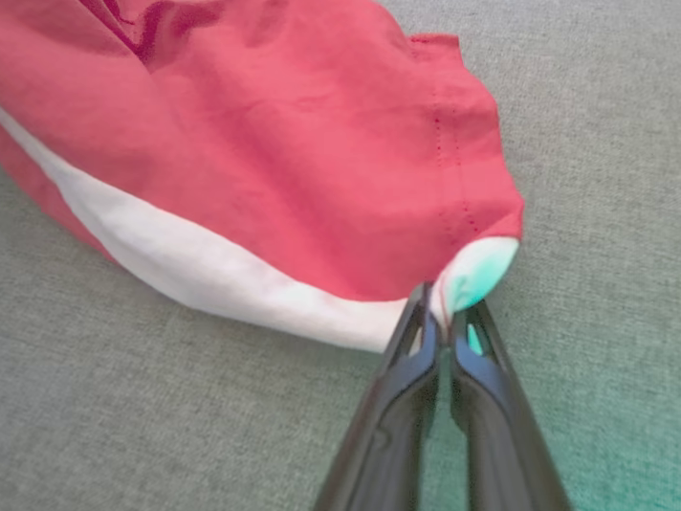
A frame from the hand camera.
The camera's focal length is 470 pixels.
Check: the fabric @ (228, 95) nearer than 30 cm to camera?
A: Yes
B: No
A: Yes
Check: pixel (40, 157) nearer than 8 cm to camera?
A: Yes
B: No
B: No
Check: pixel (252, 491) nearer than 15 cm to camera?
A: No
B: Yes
B: Yes
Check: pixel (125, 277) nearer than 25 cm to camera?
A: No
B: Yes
B: Yes
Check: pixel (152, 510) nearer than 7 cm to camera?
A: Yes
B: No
B: No
